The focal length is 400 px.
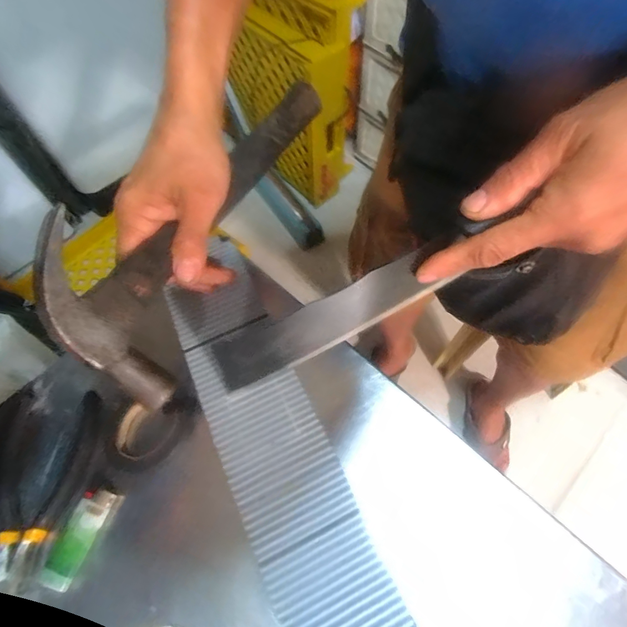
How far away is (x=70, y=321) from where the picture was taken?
0.738ft

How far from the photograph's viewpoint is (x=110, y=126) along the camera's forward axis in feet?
3.918

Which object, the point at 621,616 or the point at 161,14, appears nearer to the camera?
the point at 621,616

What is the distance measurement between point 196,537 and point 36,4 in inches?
47.89

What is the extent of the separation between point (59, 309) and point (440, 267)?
8.77 inches

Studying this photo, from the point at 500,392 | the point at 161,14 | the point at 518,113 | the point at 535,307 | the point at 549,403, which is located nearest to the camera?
the point at 518,113

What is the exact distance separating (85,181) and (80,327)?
47.02 inches

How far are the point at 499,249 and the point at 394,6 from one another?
98.7 cm

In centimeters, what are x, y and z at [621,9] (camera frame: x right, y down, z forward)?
(15.2, -15.1, 19.6)

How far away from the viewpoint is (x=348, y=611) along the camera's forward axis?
0.755ft

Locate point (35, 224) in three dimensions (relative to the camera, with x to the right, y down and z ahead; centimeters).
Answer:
(-86.2, -27.6, 122.8)

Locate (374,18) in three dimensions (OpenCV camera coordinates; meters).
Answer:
(0.156, -0.751, 1.007)

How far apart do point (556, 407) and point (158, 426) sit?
1023 mm

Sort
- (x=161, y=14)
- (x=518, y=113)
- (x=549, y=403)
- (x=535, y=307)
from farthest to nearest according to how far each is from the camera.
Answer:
(x=161, y=14), (x=549, y=403), (x=535, y=307), (x=518, y=113)

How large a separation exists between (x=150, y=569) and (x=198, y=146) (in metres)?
0.277

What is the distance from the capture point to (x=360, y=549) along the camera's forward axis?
24.1 cm

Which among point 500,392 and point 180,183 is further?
point 500,392

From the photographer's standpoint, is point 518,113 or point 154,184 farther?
point 518,113

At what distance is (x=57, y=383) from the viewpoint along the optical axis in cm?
31.7

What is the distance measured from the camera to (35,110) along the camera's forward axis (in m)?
1.026

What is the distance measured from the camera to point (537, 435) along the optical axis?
98.3 centimetres

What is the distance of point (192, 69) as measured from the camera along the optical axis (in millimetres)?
269

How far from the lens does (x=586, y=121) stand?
194 mm
